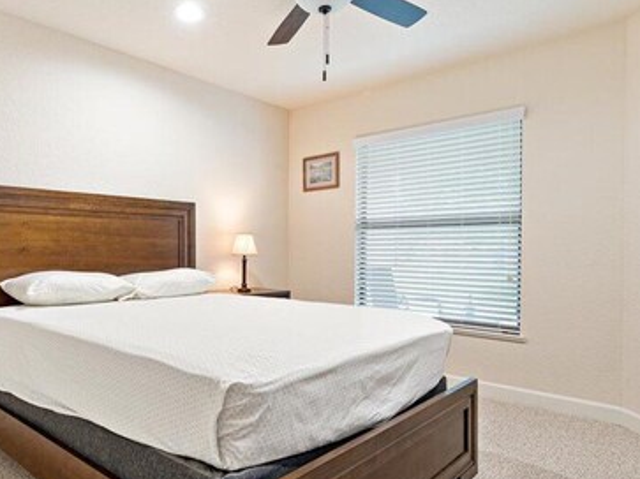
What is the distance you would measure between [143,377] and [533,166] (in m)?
3.13

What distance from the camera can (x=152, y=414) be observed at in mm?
1375

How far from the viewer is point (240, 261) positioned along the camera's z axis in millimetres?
4386

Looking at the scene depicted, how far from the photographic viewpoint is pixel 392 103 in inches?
170

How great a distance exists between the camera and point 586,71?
350cm

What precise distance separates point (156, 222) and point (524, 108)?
8.92 feet

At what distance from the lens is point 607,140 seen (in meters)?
3.42

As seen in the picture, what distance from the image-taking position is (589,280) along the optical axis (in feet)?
11.3

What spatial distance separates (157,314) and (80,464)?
0.84 m

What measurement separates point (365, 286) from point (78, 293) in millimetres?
2588

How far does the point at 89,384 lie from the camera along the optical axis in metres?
1.59

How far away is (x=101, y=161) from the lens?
10.6 ft

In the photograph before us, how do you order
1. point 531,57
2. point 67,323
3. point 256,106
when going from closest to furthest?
point 67,323
point 531,57
point 256,106

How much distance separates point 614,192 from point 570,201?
0.24 metres

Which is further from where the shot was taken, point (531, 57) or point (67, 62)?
point (531, 57)

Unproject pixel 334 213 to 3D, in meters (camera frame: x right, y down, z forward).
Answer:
(0.09, -0.23, 4.66)

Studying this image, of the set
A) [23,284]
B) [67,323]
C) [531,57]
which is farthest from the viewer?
[531,57]

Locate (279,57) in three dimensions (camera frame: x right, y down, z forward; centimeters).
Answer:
(-32, -133, 365)

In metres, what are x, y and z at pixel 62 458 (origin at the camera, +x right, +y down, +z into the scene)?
(-0.95, 0.81, 1.64)

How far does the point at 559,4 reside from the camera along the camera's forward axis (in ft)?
10.2

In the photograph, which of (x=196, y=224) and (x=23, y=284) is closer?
(x=23, y=284)

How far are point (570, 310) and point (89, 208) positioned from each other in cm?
325

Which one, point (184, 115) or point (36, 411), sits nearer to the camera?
point (36, 411)
